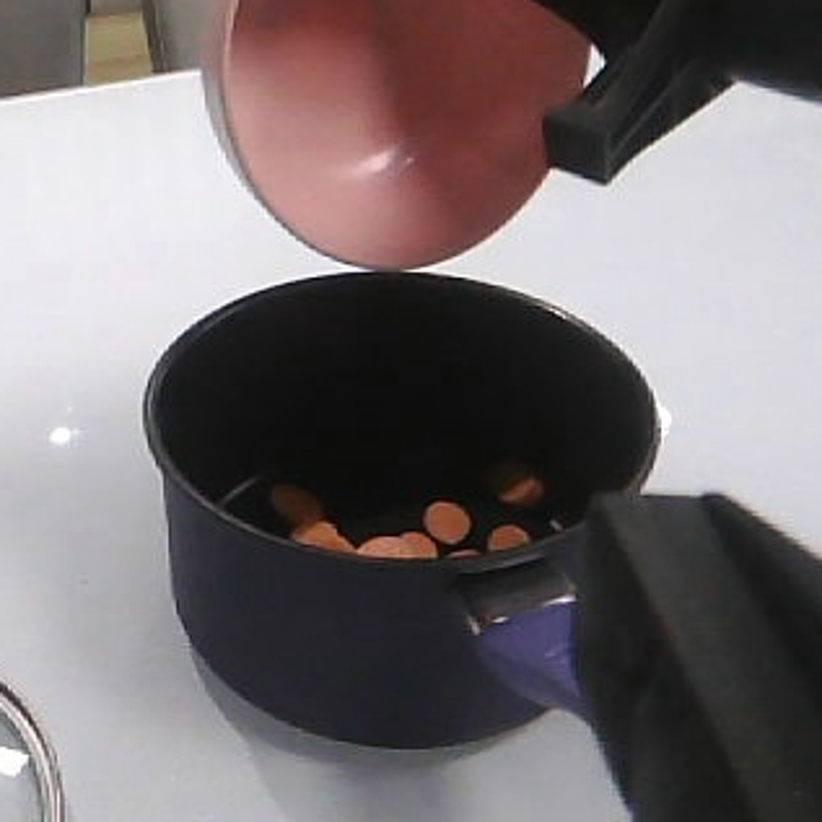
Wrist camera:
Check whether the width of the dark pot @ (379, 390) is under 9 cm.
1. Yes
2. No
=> 2
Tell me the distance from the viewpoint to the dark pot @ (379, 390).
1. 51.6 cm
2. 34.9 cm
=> 1
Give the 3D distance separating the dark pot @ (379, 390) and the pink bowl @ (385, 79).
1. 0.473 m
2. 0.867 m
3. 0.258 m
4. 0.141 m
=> 4
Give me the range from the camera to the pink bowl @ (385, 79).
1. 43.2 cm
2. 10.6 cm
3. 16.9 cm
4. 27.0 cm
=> 1
